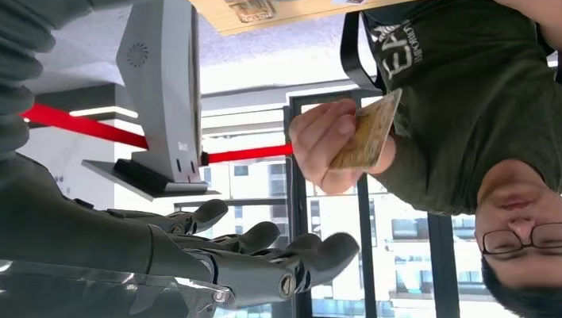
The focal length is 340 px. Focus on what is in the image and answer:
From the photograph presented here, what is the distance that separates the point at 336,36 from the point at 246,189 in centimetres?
184.9

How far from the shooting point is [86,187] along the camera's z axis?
2.508 metres

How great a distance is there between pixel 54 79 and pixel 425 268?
3517 mm

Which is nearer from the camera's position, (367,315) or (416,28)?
(416,28)

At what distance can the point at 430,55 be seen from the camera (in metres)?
0.802

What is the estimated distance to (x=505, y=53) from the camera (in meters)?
0.748

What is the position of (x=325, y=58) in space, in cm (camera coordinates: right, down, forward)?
(35.1, -81.6, 279.1)

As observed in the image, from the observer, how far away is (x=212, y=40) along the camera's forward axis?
233.5 cm

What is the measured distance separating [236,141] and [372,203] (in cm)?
166.1

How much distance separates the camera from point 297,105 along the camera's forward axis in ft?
11.910

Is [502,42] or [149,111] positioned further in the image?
[149,111]

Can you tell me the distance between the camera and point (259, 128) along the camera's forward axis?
3.851 m

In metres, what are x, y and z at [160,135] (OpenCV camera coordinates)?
(-0.414, -0.082, 1.151)

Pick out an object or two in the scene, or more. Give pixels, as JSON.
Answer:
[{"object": "ID card", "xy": [369, 132]}]

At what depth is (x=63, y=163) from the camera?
2.491 metres

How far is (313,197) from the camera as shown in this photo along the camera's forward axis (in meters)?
3.456

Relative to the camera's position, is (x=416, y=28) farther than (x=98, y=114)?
No

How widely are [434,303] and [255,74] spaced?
2479 mm
